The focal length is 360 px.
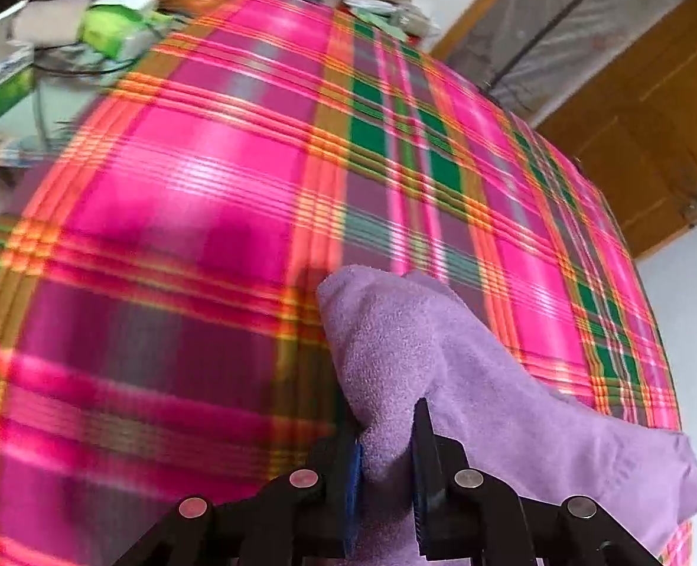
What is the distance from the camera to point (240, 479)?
0.406 feet

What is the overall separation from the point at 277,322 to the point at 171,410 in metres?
0.063

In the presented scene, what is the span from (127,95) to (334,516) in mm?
257

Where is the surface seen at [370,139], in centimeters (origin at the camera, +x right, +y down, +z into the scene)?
(1.5, -11.4, 27.4)

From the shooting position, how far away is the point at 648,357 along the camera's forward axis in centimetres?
37.1

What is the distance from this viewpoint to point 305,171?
22.2 centimetres

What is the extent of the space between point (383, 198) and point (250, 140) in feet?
0.318

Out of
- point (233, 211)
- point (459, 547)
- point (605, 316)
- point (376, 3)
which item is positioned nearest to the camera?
point (459, 547)

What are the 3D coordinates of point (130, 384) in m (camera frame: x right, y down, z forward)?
(-0.087, 0.037, 0.122)

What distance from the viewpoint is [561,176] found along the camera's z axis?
0.501m

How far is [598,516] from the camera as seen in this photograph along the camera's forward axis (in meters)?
0.053

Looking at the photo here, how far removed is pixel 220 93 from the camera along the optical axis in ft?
0.736

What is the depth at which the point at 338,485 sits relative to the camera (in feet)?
0.250

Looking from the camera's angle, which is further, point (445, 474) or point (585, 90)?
point (585, 90)

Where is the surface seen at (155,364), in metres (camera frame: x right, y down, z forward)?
(-0.079, 0.031, 0.131)

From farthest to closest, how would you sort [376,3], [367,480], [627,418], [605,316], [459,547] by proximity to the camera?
[376,3] > [605,316] > [627,418] > [367,480] > [459,547]

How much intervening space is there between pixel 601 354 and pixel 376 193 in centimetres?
27.1

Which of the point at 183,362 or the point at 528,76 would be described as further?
the point at 528,76

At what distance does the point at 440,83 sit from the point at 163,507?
0.513m

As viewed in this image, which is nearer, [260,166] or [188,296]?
[188,296]

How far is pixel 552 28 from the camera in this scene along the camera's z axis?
1174 millimetres

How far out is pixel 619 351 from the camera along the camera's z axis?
12.77 inches

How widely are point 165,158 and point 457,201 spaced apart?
221 mm
